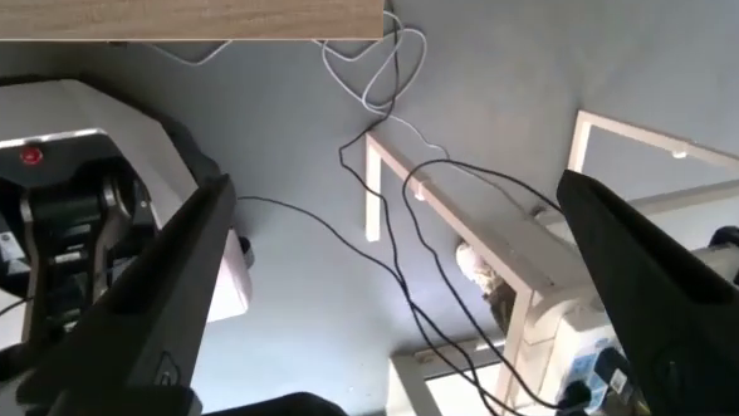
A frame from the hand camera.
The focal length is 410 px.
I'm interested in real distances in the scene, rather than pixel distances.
(1) Determine the distance from point (210, 77) to point (461, 74).
Solution: 0.611m
(2) Does point (210, 77) or point (461, 74) sit farther from the camera?
Solution: point (461, 74)
(3) Tell me how far into the scene point (377, 64) sits, measured from the camera.
Solution: 0.974m
